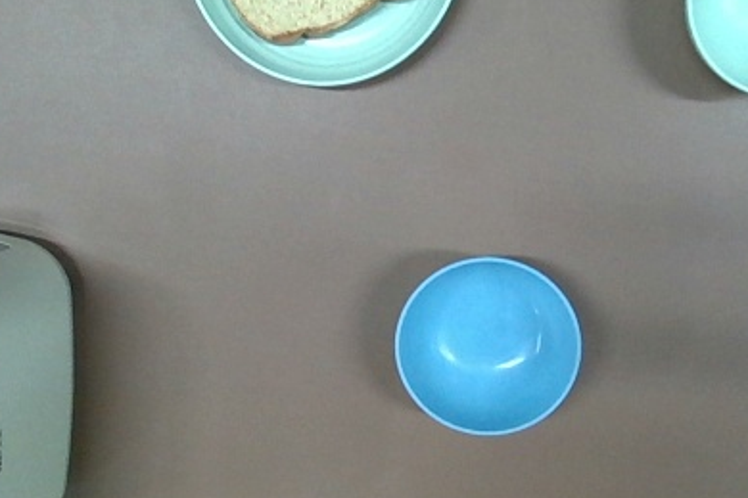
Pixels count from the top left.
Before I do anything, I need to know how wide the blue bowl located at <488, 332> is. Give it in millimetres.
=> About 137 mm
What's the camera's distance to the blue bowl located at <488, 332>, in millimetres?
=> About 590 mm
